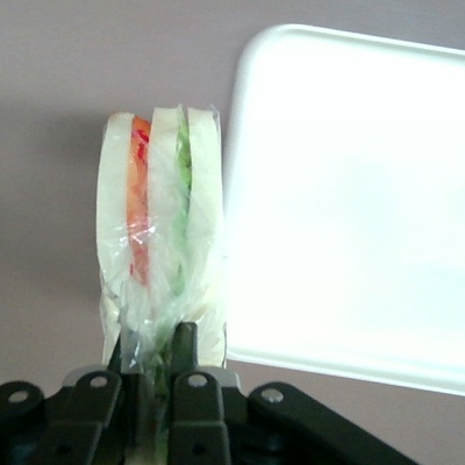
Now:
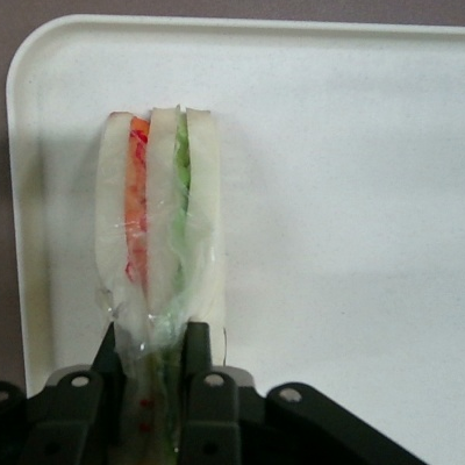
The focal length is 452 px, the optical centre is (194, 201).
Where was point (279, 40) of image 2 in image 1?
[413, 53]
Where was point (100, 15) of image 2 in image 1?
[303, 23]
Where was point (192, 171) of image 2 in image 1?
moved
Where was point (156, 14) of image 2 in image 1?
[337, 27]
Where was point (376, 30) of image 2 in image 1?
out of view
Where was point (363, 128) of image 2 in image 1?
[458, 119]
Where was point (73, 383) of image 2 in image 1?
on the gripper
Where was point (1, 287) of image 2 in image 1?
hidden
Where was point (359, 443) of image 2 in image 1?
on the gripper
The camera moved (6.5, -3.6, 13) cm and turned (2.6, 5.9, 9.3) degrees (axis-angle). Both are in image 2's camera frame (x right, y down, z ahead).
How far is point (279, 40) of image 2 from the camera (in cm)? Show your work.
Same point in image 1: (413, 53)
Lens distortion: small
With the camera's turn undone = (413, 53) rotated by (-2.6, -5.9, -9.3) degrees = (332, 53)
Shift in x = 332 - 279 = 53 px
Pixels from centre = 332 - 194 = 138 px
Depth = (focal length · move right - pixels from centre · move ahead) / shift = (452 · 6.5 - 138 · 13) / 53 = (2938 - 1794) / 53 = 1144 / 53 = 21.6 cm
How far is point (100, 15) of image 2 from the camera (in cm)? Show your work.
Same point in image 1: (303, 23)
Lens distortion: small
With the camera's turn undone = (303, 23) rotated by (-2.6, -5.9, -9.3) degrees = (226, 38)
Shift in x = 226 - 100 = 126 px
Pixels from centre = 226 - 194 = 32 px
Depth = (focal length · move right - pixels from centre · move ahead) / shift = (452 · 6.5 - 32 · 13) / 126 = (2938 - 416) / 126 = 2522 / 126 = 20.0 cm
